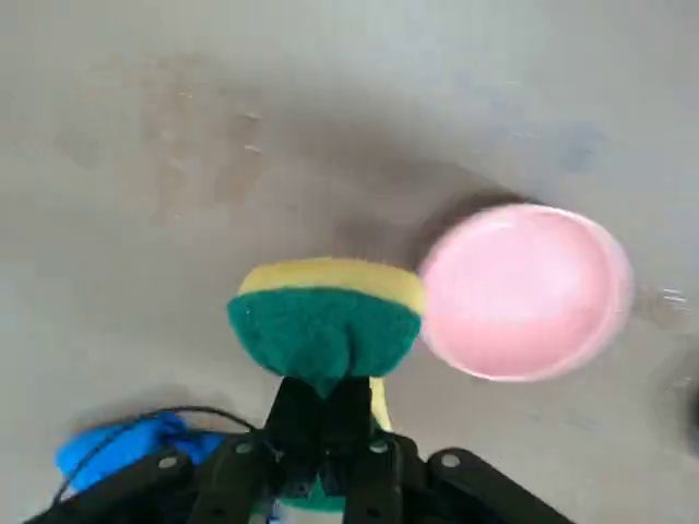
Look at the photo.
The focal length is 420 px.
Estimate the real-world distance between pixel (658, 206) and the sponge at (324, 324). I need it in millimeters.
294 mm
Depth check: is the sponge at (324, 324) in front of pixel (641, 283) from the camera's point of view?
Yes
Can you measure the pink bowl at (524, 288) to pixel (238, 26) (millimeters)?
276 mm
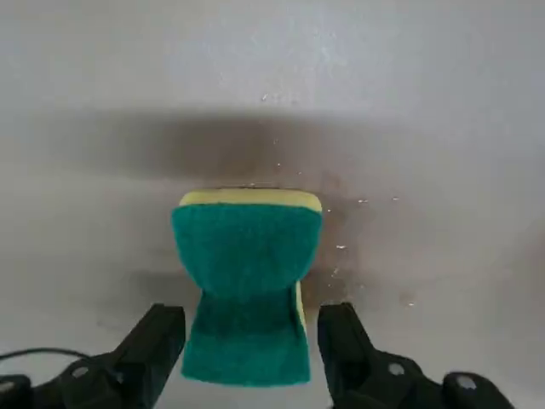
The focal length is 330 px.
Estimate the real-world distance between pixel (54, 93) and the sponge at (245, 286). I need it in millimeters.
132 mm
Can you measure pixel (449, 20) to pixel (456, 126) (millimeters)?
49 mm
